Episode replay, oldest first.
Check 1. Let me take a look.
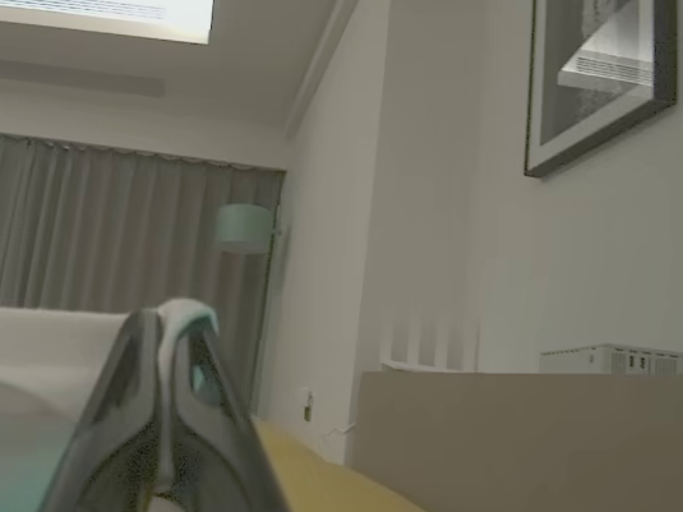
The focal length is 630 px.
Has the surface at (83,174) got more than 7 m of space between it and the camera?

No

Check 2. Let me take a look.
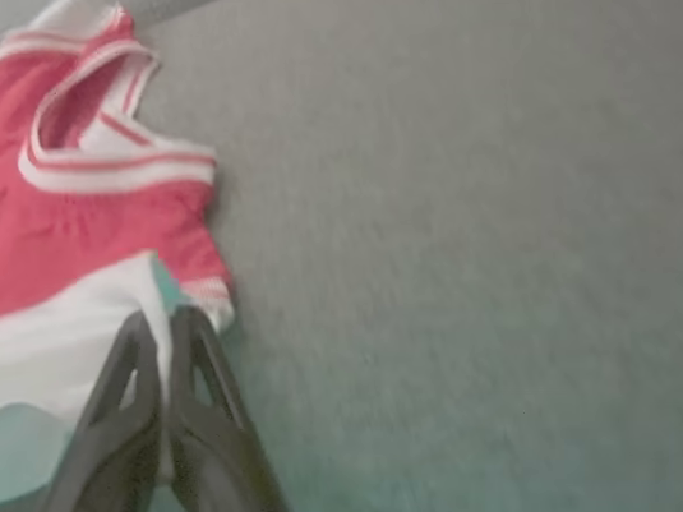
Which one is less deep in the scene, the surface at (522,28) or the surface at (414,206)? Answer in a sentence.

Comparing the surface at (522,28) and the surface at (414,206), the smaller distance from the camera belongs to the surface at (414,206).

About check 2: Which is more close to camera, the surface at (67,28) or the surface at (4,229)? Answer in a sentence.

Comparing how far the surface at (67,28) and the surface at (4,229) are from the camera, the nearer is the surface at (4,229).

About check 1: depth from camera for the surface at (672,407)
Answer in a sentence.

The camera sees the surface at (672,407) at a depth of 0.67 m.

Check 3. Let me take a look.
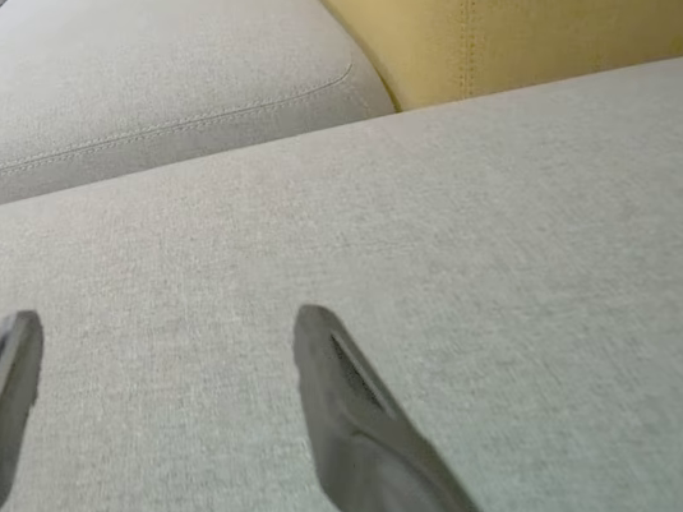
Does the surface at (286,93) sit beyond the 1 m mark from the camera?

No

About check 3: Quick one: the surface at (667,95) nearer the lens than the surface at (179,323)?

No

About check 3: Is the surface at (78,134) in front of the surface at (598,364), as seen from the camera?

No

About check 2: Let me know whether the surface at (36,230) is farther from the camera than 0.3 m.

No

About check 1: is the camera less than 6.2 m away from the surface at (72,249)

Yes

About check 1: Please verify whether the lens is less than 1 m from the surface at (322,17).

No

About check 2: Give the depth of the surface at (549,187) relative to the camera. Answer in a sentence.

The surface at (549,187) has a depth from the camera of 0.20 m.

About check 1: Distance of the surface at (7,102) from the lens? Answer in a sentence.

From the lens, the surface at (7,102) is about 3.43 m away.

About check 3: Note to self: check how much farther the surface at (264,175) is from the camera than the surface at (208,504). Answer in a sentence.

The depth of the surface at (264,175) exceeds that of the surface at (208,504) by 0.17 m.

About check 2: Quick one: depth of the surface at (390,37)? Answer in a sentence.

From where the picture was taken, the surface at (390,37) is about 0.29 m away.

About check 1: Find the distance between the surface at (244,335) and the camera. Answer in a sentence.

As far as I can tell, the surface at (244,335) is 3.59 m from the camera.

